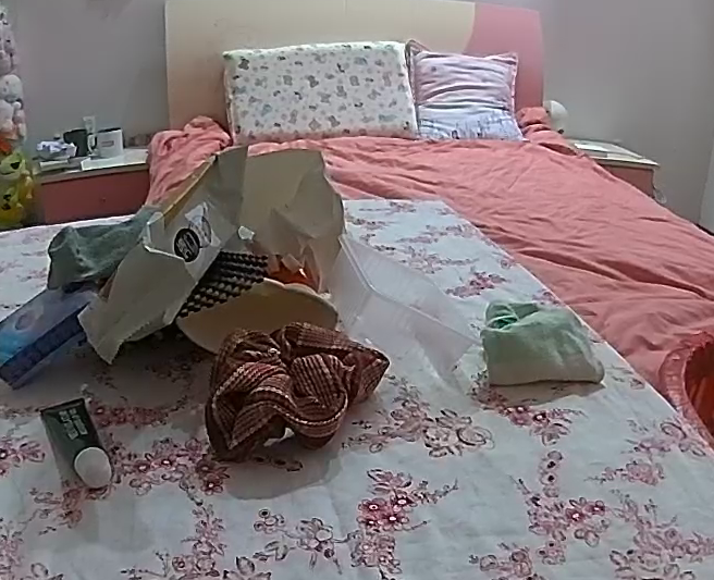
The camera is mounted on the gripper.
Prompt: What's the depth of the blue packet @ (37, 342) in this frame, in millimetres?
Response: It's about 335mm away.

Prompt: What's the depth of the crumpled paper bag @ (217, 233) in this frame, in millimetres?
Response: It's about 357mm away.

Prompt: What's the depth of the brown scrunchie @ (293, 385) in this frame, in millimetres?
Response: It's about 300mm away.

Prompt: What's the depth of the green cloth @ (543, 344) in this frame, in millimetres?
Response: It's about 360mm away.

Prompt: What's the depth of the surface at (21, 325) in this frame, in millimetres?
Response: It's about 350mm away.

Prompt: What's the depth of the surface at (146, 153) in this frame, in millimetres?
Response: It's about 2236mm away.

